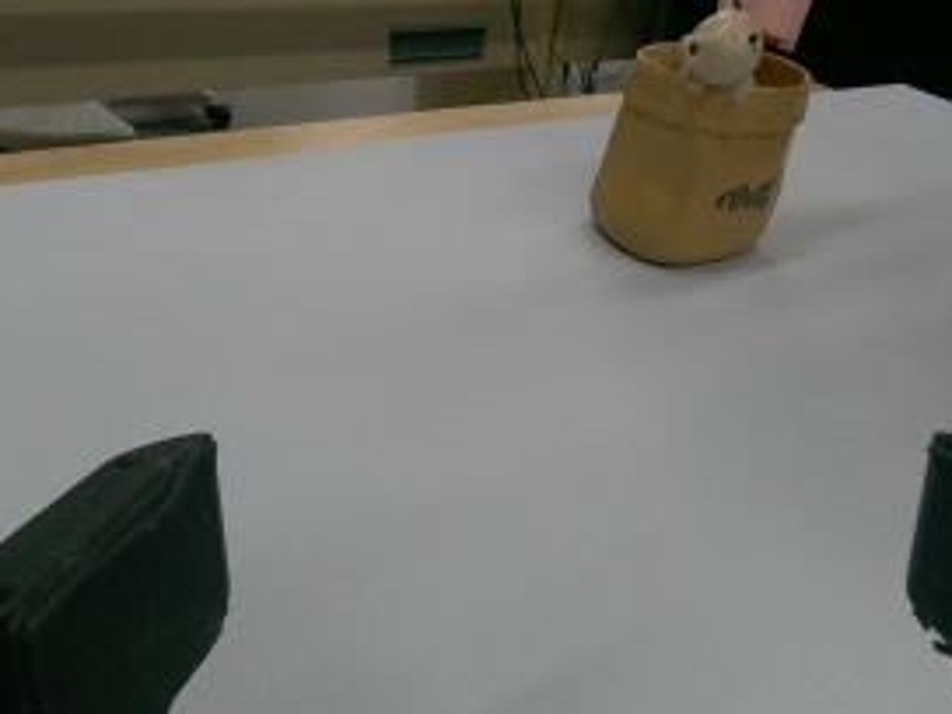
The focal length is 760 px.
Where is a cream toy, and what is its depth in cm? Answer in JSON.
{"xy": [722, 47], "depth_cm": 27.5}
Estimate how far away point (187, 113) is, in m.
1.94
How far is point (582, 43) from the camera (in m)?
1.61
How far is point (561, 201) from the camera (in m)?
0.38
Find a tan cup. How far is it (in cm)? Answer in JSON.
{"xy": [687, 187], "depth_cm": 31.2}
